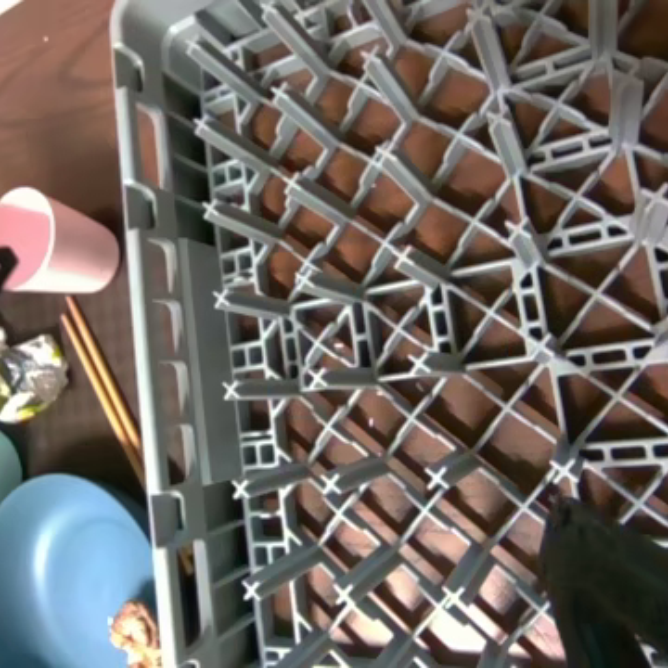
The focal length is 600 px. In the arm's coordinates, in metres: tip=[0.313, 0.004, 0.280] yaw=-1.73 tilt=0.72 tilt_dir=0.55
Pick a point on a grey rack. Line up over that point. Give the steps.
Grey rack: pixel (240, 362)
Spot straight below the gripper: (506, 437)
Gap right in the image ≈ -0.173 m
Gap up in the image ≈ 0.044 m
Image right, in the arm's axes = (cos(yaw), sin(yaw)) = (cos(-1.73), sin(-1.73)) = (-0.159, -0.987)
Image up, in the arm's axes = (-sin(yaw), cos(yaw)) = (0.987, -0.159)
Move = gap right × image right + gap up × image up = -0.173 × (-0.159, -0.987) + 0.044 × (0.987, -0.159) = (0.071, 0.164) m
New position = tip + move = (0.313, 0.004) + (0.071, 0.164) = (0.384, 0.168) m
Distance to move = √(0.071² + 0.164²) = 0.179 m
Already lined up (within 0.02 m)? 0.179 ≥ 0.02, so no
